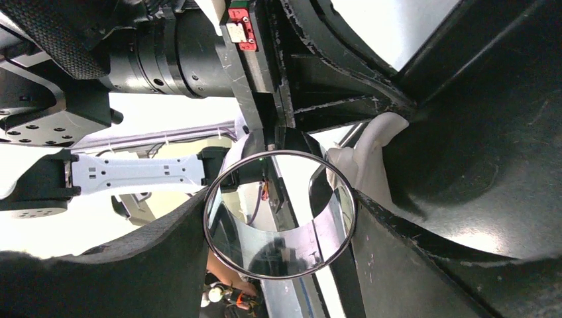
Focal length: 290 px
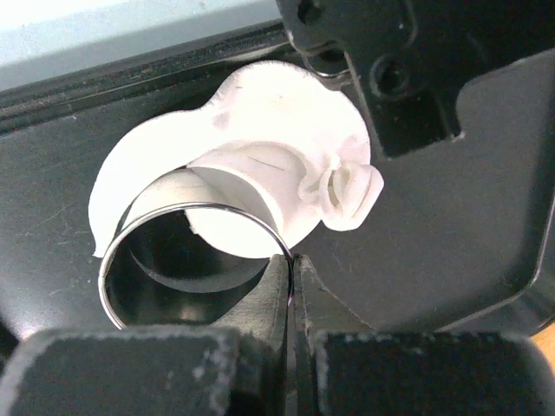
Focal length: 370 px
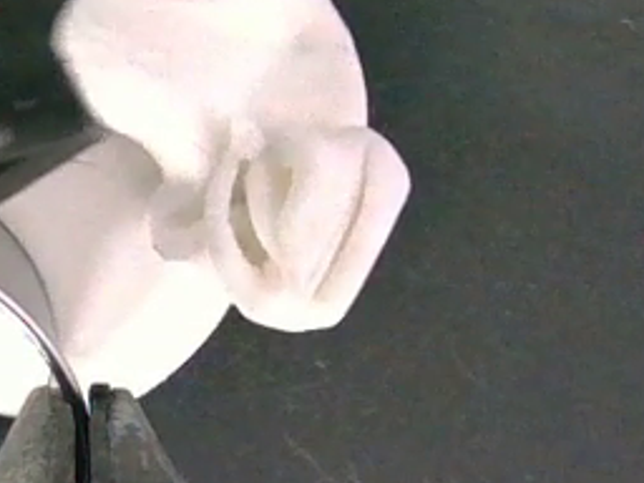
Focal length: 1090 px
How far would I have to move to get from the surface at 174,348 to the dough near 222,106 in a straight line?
~4.1 centimetres
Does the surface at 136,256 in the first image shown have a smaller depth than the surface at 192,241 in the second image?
yes
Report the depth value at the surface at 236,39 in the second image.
~13.0 centimetres
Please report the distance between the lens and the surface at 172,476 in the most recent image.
~10.9 centimetres
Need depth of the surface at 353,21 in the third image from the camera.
~16.9 centimetres
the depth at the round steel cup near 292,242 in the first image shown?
~15.1 centimetres
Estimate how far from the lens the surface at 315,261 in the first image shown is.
~13.6 centimetres
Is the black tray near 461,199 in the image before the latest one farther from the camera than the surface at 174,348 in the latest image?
yes
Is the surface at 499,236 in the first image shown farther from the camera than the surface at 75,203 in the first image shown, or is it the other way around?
the surface at 75,203 in the first image shown
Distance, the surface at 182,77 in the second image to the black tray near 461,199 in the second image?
~16.1 centimetres
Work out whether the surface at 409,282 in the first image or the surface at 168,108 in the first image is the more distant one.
the surface at 168,108 in the first image
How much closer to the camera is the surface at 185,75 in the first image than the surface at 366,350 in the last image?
3.7 centimetres
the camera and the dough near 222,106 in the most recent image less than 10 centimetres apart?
no
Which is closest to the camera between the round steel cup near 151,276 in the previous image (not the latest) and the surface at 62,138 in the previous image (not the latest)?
the surface at 62,138 in the previous image (not the latest)
